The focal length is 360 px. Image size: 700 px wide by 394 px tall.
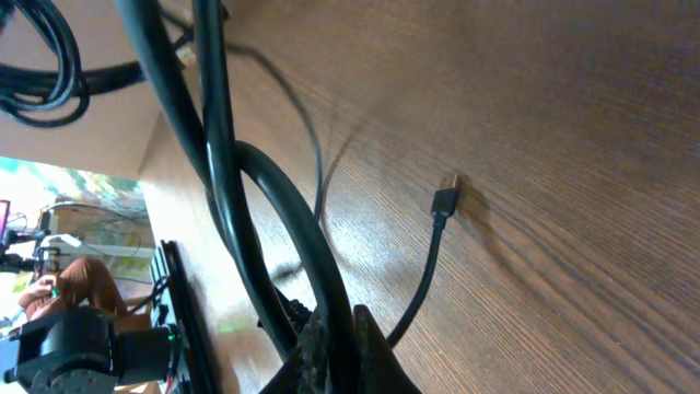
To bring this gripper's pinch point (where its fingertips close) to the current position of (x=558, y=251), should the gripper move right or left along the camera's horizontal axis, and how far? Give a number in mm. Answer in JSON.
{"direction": "right", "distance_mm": 113}

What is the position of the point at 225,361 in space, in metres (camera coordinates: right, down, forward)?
(-0.141, 0.193, 0.410)

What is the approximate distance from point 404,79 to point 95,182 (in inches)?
108.41

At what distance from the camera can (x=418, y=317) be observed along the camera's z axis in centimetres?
24.1

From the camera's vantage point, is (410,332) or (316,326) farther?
(410,332)

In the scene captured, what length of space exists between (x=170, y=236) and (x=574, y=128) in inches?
24.18

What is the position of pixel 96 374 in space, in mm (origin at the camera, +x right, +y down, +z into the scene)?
(-254, 182, 357)

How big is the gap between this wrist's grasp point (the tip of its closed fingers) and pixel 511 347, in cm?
14.5

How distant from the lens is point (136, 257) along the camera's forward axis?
7.721 ft

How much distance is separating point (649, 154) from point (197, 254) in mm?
519

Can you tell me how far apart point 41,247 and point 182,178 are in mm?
1773

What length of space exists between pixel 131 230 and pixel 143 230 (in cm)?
7.8

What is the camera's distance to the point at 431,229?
0.809ft

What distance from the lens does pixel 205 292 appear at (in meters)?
0.48

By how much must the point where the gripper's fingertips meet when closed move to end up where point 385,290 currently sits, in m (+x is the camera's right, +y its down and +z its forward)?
(0.029, 0.036, 0.170)

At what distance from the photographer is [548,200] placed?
197mm

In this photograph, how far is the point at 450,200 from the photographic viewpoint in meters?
0.24

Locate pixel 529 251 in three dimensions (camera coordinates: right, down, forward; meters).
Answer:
(0.103, 0.031, 0.199)

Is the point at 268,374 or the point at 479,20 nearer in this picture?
the point at 479,20

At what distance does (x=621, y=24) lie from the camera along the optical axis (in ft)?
0.61

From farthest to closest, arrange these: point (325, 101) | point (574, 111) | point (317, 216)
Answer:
point (325, 101), point (317, 216), point (574, 111)

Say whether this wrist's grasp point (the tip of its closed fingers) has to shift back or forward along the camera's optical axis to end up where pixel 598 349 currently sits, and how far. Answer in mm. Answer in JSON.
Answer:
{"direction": "forward", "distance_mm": 74}

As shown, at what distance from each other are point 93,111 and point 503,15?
2.732ft

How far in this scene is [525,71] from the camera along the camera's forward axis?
0.721ft

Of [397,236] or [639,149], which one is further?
[397,236]

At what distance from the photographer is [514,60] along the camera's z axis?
0.743 feet

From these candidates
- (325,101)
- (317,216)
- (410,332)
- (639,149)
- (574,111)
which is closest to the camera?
(639,149)
